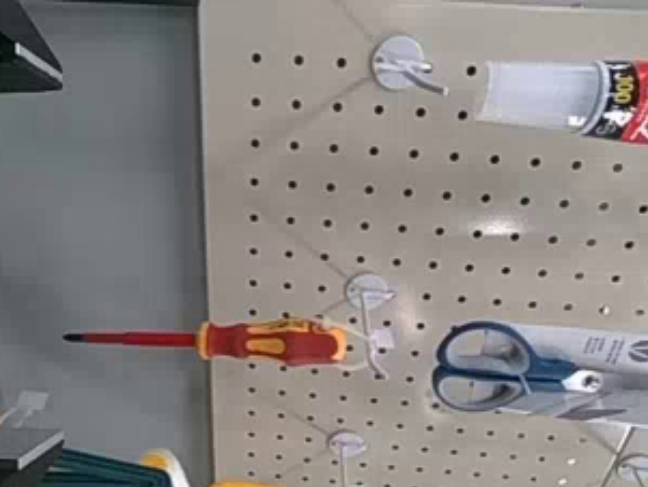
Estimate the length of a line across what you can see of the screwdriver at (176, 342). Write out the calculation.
Actual size ≈ 19.6 cm
Edge pixels: (69, 342), (345, 342)
Size in pixels = 345 − 69 = 276 px
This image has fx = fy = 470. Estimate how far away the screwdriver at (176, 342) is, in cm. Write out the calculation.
Distance from the camera = focal length × actual size / size in pixels = 470 × 19.6 / 276 = 33.4 cm
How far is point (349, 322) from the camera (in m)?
0.40
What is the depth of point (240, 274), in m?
0.39
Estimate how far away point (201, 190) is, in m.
0.39
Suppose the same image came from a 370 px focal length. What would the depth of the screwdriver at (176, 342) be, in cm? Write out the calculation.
Distance from the camera = focal length × actual size / size in pixels = 370 × 19.6 / 276 = 26.3 cm
